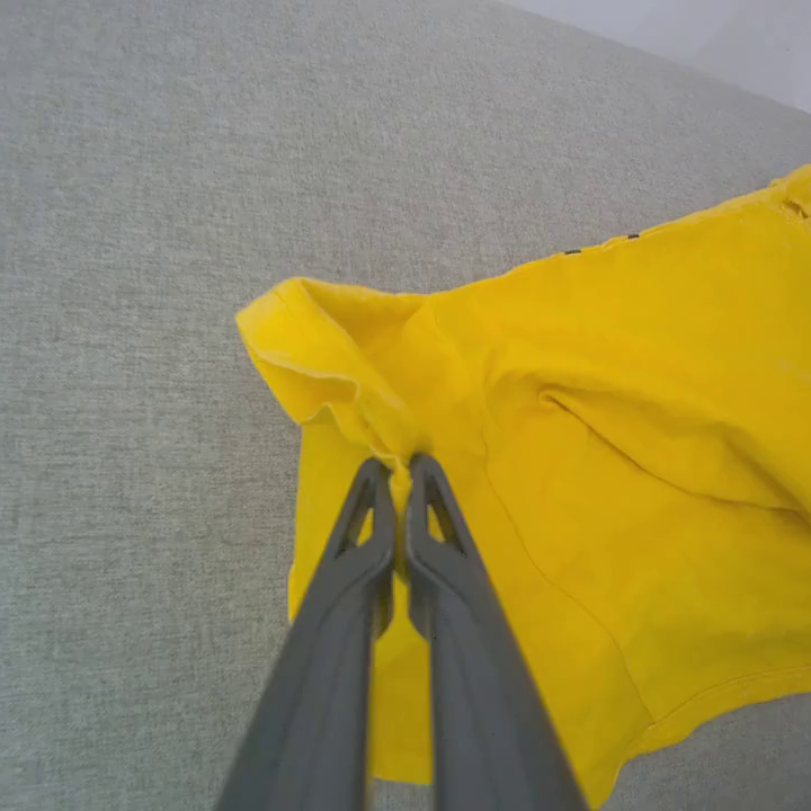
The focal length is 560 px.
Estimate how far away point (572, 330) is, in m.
0.219
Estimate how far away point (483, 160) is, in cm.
26.0
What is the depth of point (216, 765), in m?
0.147
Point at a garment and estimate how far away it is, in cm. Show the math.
Location: (675, 401)
Edges: (605, 243), (710, 718)
Apparent size = sqrt((710 - 605)^2 + (718 - 243)^2) = 486 px
Real size: about 19.4 cm
Depth = focal length * real size / apparent size = 560 * 19.4 / 486 = 22.4 cm
